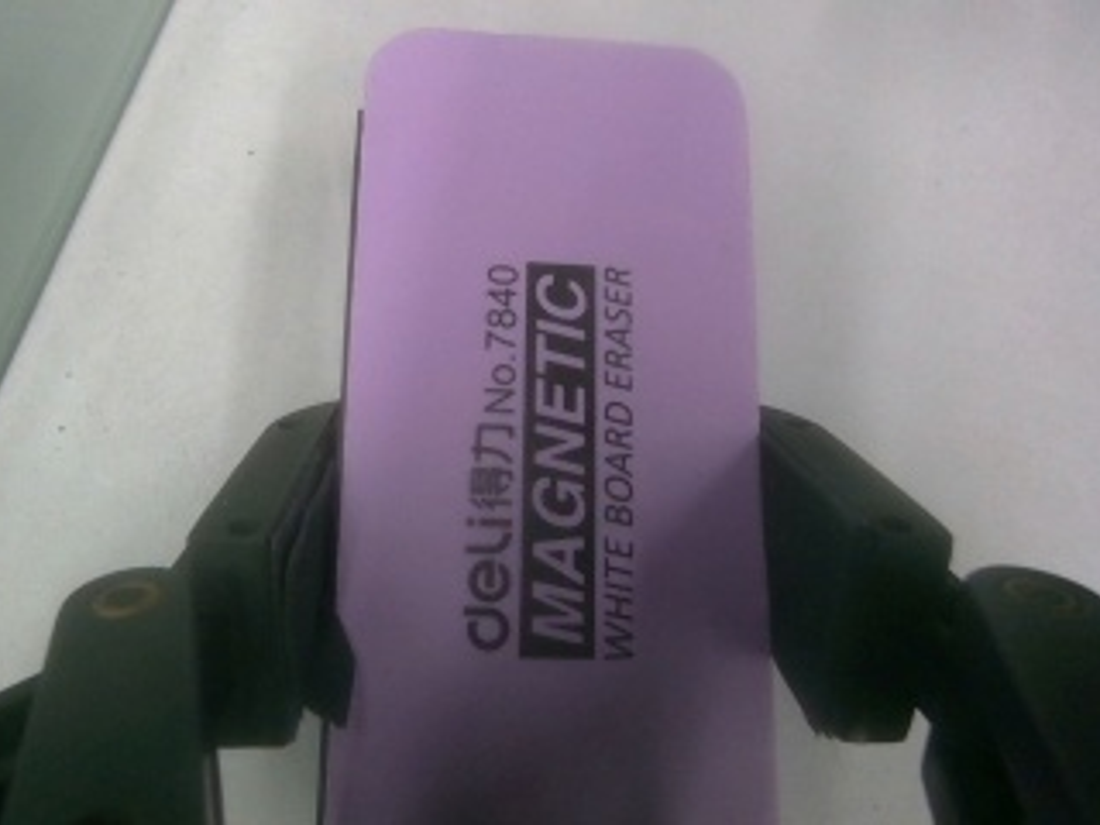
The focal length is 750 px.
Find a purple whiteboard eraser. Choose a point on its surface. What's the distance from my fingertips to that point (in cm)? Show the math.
Where the fingertips would meet: at (528, 462), depth ≈ 11.4 cm
Purple whiteboard eraser: at (551, 589), depth ≈ 7.4 cm
Ahead = object depth − fingertip depth = 7.4 − 11.4 = -4.0 cm
Right of the fingertips ≈ -0.1 cm
Down from the fingertips ≈ 1.0 cm
Distance = √(ahead² + right² + down²) = √((-4.0)² + (-0.1)² + 1.0²) = 4.1 cm
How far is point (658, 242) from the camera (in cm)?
8.1
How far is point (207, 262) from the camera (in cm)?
11.7
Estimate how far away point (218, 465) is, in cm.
11.1
